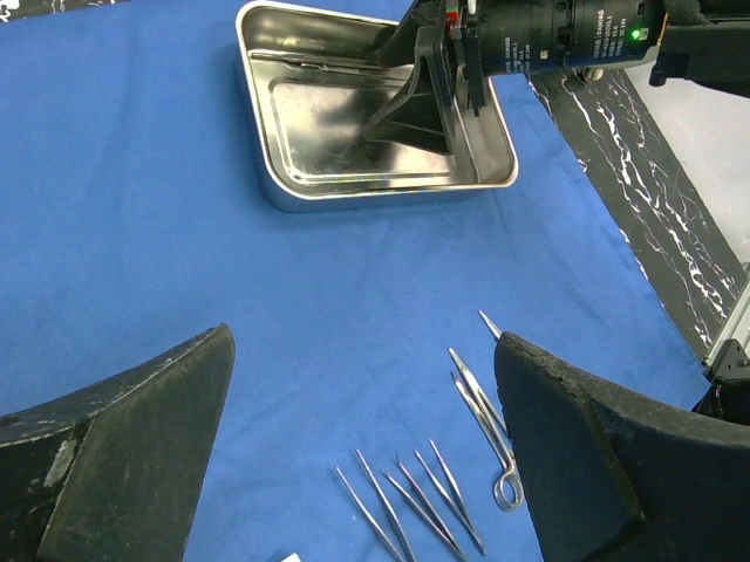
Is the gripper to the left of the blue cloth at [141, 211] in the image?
Nope.

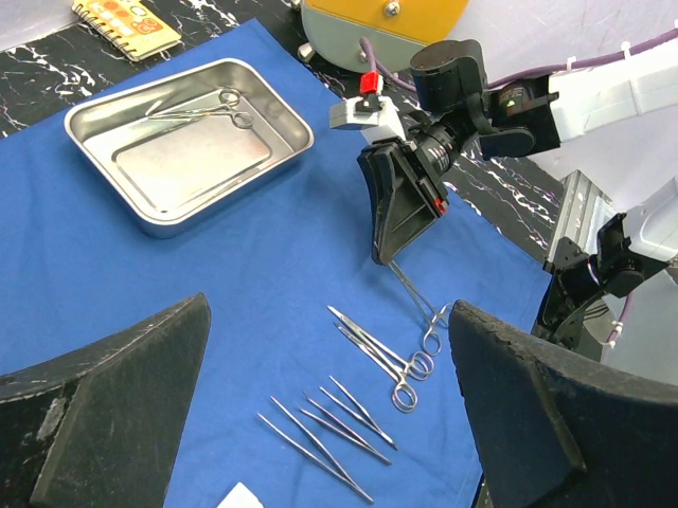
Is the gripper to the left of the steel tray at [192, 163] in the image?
Nope.

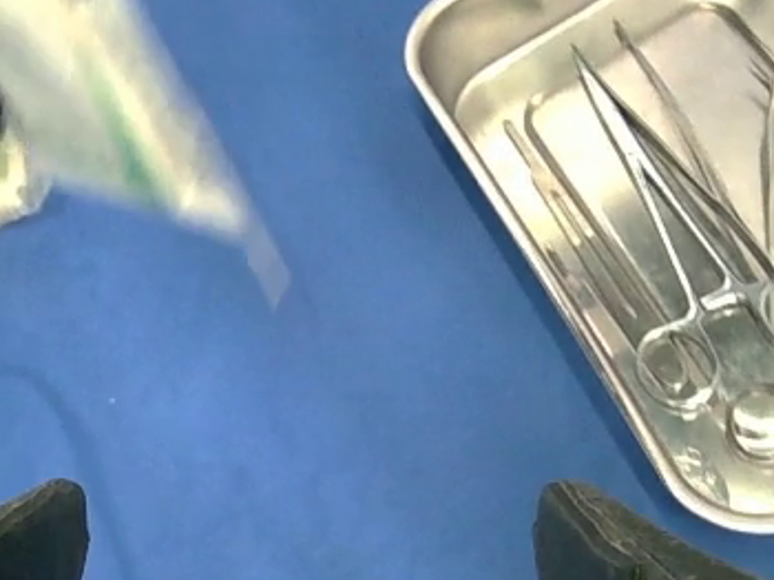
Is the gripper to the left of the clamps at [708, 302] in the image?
Yep.

